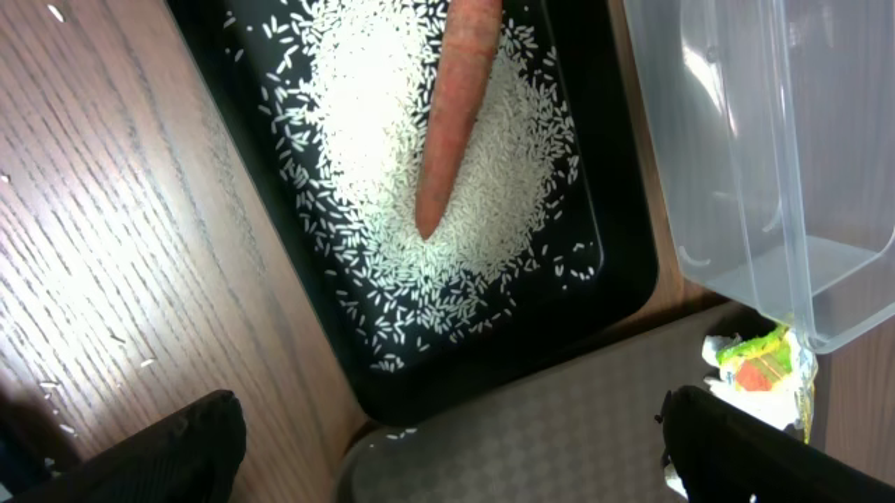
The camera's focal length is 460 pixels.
in the photo, which way should the gripper shift sideways to get in line with the black tray located at 539,337? Answer: Right.
Is the carrot within 0.37 m of the gripper's fingertips, taking the shortest straight path? (Y/N) Answer: Y.
Looking at this image, if the gripper moves 0.13 m forward, will the fingertips stop short of the black tray located at 539,337? (Y/N) Answer: Y.
With respect to the black tray located at 539,337, does the carrot appear down or up in the frame? Answer: Up.
